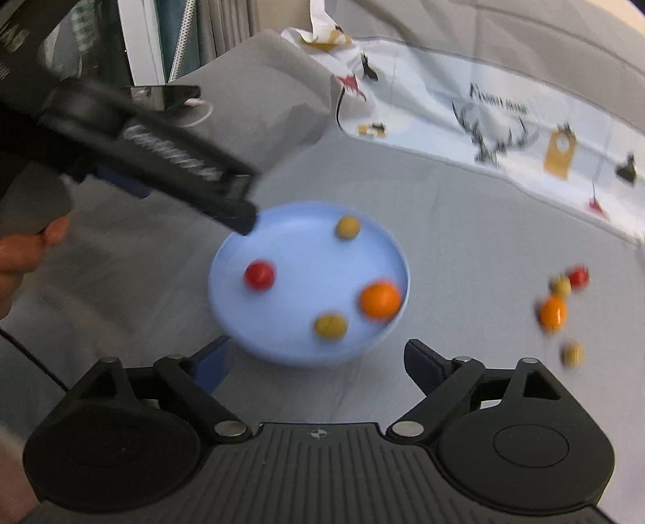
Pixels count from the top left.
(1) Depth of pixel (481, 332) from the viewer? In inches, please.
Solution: 10.5 inches
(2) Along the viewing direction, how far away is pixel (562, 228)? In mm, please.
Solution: 360 millimeters
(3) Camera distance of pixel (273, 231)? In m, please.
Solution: 0.339 meters
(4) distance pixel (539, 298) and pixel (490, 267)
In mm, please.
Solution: 75 millimeters
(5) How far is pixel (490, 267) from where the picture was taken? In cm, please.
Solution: 32.1 centimeters
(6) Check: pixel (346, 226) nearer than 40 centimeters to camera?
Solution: yes
